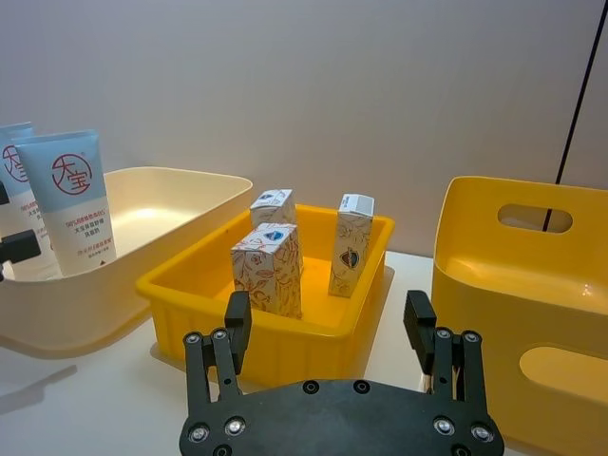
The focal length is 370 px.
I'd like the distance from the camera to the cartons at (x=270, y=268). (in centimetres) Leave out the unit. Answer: 28.6
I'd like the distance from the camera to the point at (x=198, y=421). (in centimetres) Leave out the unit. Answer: 11.0
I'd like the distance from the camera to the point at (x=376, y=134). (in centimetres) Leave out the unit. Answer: 48.5
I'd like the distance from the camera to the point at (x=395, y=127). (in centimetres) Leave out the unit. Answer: 47.3
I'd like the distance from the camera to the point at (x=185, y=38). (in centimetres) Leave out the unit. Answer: 53.0
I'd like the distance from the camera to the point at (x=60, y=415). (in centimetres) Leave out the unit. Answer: 26.7
